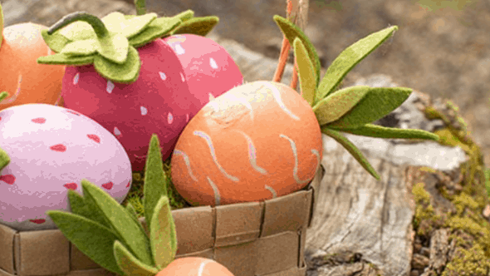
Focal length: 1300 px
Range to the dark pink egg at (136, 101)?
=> Around 52.8 cm
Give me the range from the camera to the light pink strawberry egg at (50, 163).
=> Around 49.5 cm
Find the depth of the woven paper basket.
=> Around 51.3 cm
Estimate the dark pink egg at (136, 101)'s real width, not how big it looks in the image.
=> Around 5.1 cm
